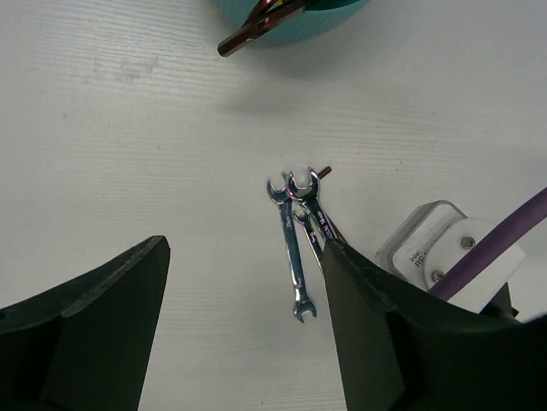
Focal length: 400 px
**Question:** Now find how far the surface at (501, 273) is from the surface at (200, 191). No need to be exact.
**Answer:** Approx. 23 cm

**Question:** Now find how far the surface at (60, 237) is from the surface at (229, 310). No need to be exact.
**Answer:** Approx. 15 cm

**Question:** Now find how far the surface at (509, 134) is from the surface at (213, 5). No need to be exact.
**Answer:** Approx. 29 cm

**Question:** Distance of the surface at (114, 402) from camera < 6 cm? Answer yes or no.
**Answer:** No

**Question:** How do the surface at (229, 310) and the surface at (501, 273) compare, which is closer to the camera?
**Answer:** The surface at (501, 273)

**Question:** I'd like the distance from the camera to the surface at (60, 237). No need to be exact.
**Answer:** Approx. 31 cm

